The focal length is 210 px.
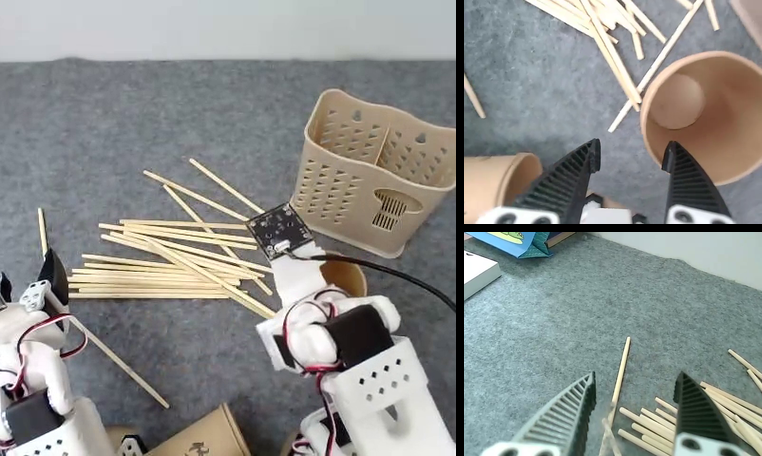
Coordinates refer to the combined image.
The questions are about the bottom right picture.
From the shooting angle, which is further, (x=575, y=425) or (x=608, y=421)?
(x=608, y=421)

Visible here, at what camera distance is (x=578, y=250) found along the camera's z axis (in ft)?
1.362

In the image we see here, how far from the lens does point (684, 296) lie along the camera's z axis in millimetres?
352

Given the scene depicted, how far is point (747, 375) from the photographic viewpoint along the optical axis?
0.859ft

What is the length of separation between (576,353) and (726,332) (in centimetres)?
21.7

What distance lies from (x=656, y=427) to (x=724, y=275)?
33.6 cm

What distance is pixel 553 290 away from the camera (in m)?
0.327

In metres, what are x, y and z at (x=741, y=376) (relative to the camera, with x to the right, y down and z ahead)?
(0.159, 0.040, 0.260)

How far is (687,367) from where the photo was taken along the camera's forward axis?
0.850 ft

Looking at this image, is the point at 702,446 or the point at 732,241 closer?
the point at 702,446

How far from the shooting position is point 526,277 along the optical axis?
34.2cm

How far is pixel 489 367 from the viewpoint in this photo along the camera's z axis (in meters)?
0.231

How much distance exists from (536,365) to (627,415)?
4.56 inches

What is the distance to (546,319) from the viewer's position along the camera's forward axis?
287 mm

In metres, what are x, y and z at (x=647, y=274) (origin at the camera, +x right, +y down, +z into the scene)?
(0.065, -0.126, 0.384)

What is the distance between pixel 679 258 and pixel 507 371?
14.63 inches

